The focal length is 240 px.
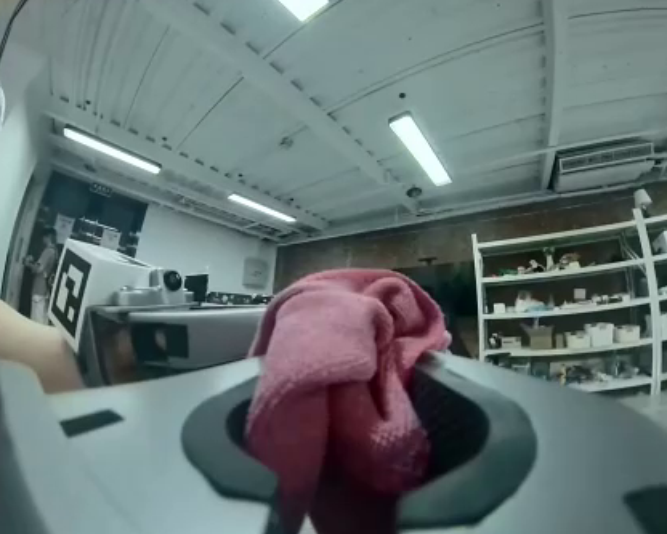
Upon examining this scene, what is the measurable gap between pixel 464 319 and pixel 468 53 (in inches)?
118.58

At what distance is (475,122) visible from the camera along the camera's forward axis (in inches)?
75.94

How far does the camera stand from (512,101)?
60.94 inches

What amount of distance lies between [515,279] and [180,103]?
4137 millimetres

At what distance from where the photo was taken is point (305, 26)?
1223mm

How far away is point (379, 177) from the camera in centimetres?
297.1

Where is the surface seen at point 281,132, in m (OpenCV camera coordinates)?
(-0.619, -1.472, 2.443)

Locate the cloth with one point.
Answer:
[329,353]

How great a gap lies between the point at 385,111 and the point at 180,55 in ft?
6.315

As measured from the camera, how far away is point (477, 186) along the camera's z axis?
10.314 ft

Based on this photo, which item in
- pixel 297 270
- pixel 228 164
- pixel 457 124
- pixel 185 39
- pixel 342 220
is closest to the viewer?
pixel 185 39

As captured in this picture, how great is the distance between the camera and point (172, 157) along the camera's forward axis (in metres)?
2.876

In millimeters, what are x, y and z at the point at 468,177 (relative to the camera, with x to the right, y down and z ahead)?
(1908, -1251, 2926)

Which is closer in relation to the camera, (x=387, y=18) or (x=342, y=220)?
(x=387, y=18)

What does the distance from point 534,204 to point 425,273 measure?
6.433 feet

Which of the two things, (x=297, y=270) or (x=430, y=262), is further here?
(x=297, y=270)

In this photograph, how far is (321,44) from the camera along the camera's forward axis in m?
1.364

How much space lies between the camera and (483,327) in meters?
2.638
